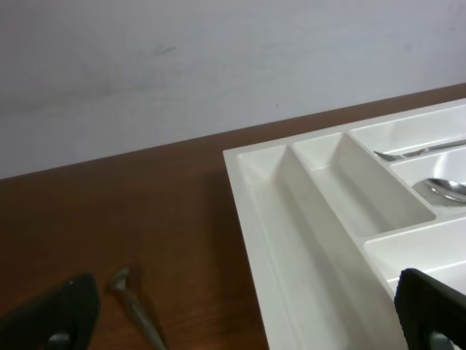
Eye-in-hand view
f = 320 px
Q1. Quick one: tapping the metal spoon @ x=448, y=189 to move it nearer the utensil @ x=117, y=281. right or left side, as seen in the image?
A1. right

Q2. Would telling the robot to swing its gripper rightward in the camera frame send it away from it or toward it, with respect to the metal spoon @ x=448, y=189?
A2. toward it

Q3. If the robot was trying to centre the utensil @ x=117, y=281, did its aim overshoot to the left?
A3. no

